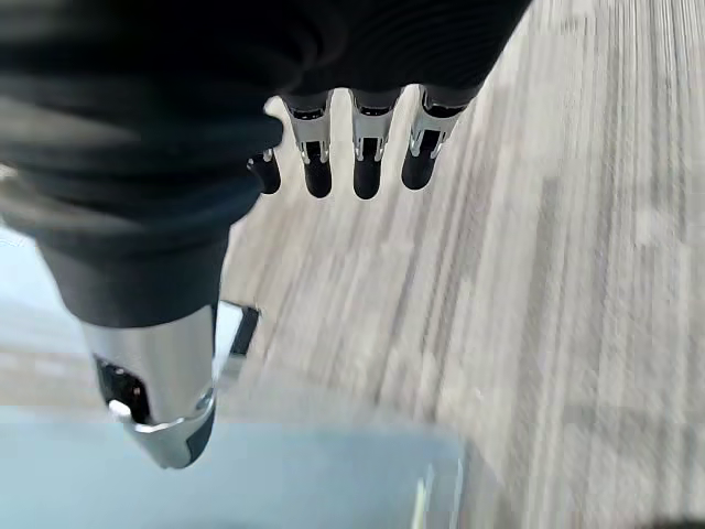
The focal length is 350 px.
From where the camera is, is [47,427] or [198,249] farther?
[47,427]

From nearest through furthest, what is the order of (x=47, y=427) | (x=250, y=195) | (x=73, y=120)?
(x=73, y=120) < (x=250, y=195) < (x=47, y=427)

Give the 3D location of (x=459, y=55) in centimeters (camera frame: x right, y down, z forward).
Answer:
(2.5, -4.5, 7.0)

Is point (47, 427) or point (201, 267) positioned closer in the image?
point (201, 267)

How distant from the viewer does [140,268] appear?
5.1 cm

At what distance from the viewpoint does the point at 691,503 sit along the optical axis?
0.30 m

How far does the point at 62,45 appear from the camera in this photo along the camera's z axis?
0.04m

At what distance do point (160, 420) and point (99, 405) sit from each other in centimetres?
11.8

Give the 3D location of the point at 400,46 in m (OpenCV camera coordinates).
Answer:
(0.012, -0.044, 0.066)

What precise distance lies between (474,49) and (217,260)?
0.07 meters

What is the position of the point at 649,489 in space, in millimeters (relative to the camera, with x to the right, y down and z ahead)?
(298, 198, 325)

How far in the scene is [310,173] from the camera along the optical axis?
18.1 centimetres

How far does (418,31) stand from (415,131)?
0.252 feet

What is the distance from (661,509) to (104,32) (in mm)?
489

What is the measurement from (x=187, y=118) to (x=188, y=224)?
14 mm

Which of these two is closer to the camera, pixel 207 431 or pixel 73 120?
pixel 73 120

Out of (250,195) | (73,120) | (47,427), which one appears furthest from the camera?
(47,427)

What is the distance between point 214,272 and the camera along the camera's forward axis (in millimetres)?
62

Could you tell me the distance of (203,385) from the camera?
0.232 feet

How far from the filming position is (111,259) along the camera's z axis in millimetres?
49

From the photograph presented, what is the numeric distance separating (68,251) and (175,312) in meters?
0.02

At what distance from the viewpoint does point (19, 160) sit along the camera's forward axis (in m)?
0.04

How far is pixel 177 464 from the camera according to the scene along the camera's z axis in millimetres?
77
